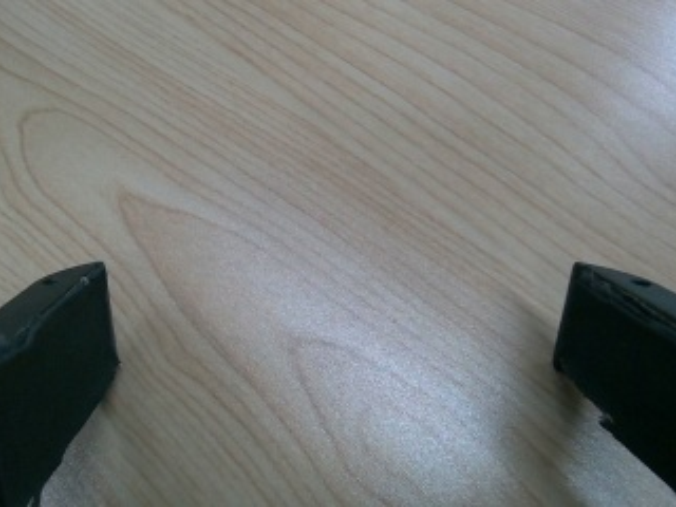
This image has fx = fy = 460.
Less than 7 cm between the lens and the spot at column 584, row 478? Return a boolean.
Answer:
False
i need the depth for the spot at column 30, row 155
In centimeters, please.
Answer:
11.4 cm
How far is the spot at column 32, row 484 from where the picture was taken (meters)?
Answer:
0.058 m
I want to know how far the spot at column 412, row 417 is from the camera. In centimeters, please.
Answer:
9.4 cm
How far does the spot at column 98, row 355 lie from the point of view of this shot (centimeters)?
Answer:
7.5 cm
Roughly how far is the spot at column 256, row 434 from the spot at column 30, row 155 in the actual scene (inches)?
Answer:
3.7 in
